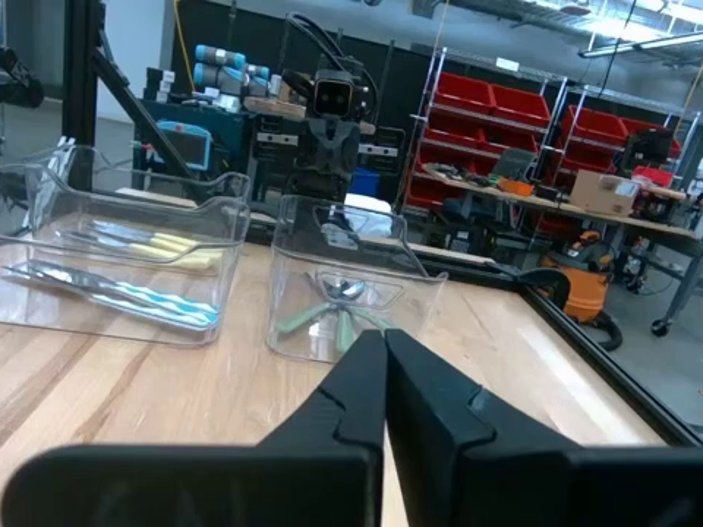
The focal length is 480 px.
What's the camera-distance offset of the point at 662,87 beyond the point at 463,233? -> 5.9 ft.
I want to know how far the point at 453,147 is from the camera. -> 13.7 ft.
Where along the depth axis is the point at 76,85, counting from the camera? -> 2.1 ft.
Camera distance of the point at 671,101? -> 15.7 ft.
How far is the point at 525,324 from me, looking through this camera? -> 2.2 ft.
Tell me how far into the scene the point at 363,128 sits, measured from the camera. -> 1.9 ft.
